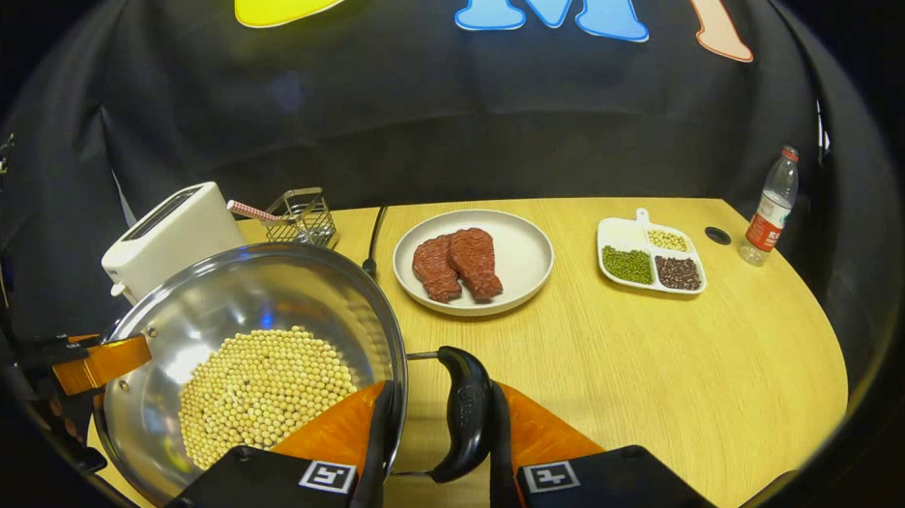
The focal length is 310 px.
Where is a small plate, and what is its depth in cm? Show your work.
Position in the image: (523, 245)
Edges: (394, 263), (552, 263)
Size in the image = 552 − 394 = 158 px
Actual size ≈ 20.5 cm
Depth = focal length × actual size ÷ size in the image = 310 × 20.5 ÷ 158 = 40.2 cm
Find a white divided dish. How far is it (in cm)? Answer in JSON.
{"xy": [622, 234], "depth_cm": 41.3}
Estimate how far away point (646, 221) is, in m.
0.43
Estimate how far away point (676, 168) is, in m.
0.48
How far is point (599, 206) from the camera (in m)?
0.52
